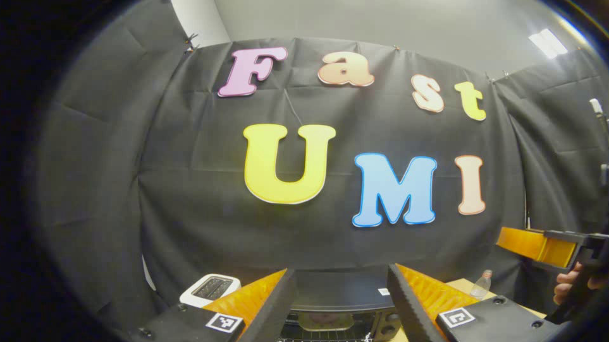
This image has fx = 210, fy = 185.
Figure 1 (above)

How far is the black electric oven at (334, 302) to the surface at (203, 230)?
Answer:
It comes to 58.3 centimeters.
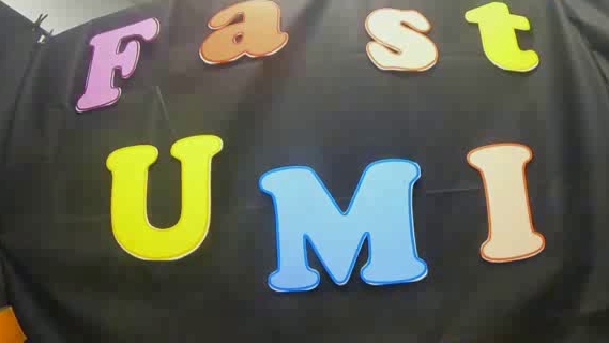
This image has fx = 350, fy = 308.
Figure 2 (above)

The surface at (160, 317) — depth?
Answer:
Maybe 69.1 centimeters.
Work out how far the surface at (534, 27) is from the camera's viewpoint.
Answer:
Somewhere near 73.3 centimeters.
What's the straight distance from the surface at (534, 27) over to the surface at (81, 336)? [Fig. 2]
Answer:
Estimated: 156.0 centimeters.
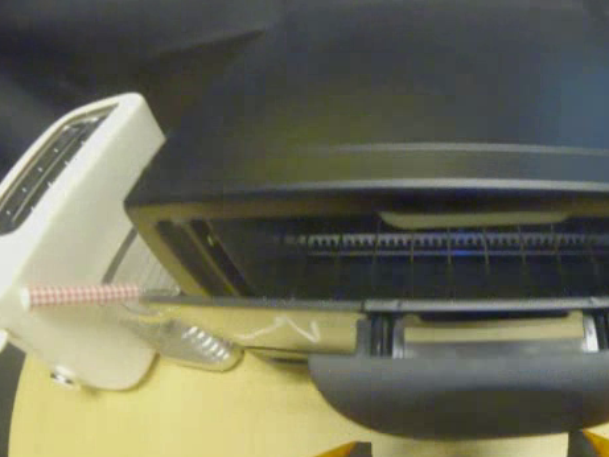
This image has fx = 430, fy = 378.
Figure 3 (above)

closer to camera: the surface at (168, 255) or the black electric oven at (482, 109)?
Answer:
Going with the black electric oven at (482, 109).
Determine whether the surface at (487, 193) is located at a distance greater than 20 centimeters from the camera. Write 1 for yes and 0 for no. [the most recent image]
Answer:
0
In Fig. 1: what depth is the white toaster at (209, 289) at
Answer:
It's about 44.8 centimeters away.
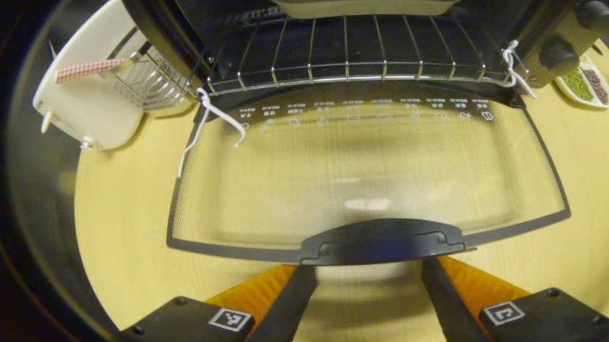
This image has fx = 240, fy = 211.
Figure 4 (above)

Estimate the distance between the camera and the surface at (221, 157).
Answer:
Approximately 20.0 centimeters.
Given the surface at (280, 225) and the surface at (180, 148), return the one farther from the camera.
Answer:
The surface at (180, 148), I'd say.
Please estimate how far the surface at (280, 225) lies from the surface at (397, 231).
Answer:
About 8.6 centimeters, straight-line.
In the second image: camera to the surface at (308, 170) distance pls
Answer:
71.6 centimeters from the camera.
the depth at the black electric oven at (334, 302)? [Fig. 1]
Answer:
Its depth is about 38.1 centimeters.
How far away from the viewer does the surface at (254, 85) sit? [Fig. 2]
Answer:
Its depth is about 77.3 centimeters.
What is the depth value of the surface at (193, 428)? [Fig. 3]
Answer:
Looks like 27.4 centimeters.
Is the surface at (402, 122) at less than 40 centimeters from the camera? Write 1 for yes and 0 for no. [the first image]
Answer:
0
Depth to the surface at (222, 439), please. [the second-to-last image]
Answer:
I'd estimate 26.2 centimeters.
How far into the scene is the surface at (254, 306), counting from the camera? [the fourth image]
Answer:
About 9.6 centimeters from the camera.
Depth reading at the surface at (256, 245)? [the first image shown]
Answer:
Close to 70.3 centimeters.
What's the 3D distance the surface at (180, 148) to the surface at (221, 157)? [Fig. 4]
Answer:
About 6.0 centimeters apart.
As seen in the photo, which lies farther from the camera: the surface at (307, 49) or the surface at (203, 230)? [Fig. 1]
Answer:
The surface at (307, 49) is further away.
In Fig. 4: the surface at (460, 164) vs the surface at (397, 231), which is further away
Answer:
The surface at (460, 164).
